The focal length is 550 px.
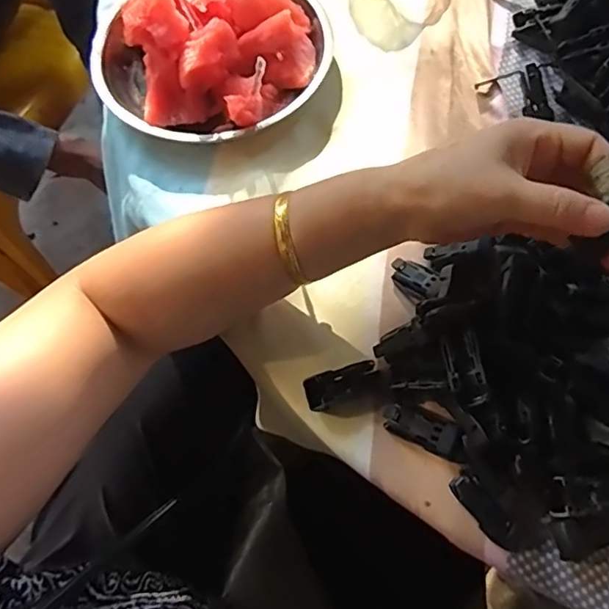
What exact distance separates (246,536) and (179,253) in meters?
0.30

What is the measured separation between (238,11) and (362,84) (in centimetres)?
11.6

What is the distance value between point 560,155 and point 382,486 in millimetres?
214

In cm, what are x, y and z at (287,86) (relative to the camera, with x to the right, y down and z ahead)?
(-1.3, -17.4, 43.2)

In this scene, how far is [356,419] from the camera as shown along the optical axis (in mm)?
349

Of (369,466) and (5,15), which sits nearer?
(369,466)

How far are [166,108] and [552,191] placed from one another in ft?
1.01

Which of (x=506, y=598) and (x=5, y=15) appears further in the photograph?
(x=5, y=15)

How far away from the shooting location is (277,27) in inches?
16.33

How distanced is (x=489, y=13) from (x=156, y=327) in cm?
38.6

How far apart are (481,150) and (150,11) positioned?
0.28 metres

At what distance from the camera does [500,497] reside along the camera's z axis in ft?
1.00

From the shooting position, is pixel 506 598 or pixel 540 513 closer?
pixel 540 513

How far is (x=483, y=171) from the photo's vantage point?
257mm

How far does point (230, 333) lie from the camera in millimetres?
369

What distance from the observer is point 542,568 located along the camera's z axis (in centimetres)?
31.1

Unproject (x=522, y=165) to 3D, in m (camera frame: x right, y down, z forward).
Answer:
(0.107, -0.069, 0.259)

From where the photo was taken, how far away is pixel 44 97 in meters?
1.03

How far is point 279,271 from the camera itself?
1.080 feet

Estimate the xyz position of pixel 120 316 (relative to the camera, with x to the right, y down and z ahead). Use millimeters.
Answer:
(-108, 6, 342)

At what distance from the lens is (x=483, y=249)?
0.34 m

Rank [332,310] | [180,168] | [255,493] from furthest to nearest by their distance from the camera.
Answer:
[255,493] → [180,168] → [332,310]

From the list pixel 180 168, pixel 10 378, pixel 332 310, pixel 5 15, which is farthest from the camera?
pixel 5 15
